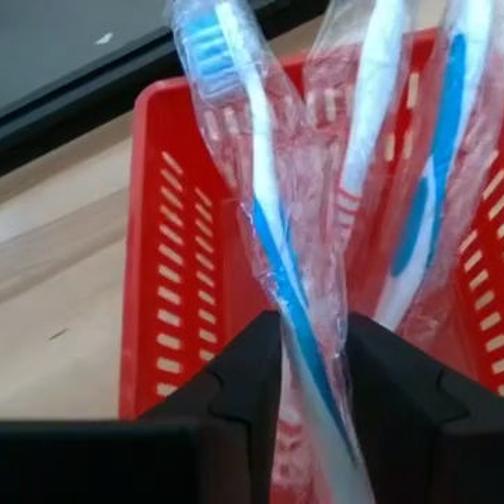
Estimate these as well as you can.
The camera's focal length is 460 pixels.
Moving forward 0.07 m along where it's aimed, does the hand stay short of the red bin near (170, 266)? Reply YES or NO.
NO
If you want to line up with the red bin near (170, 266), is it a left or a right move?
The red bin near (170, 266)? left.
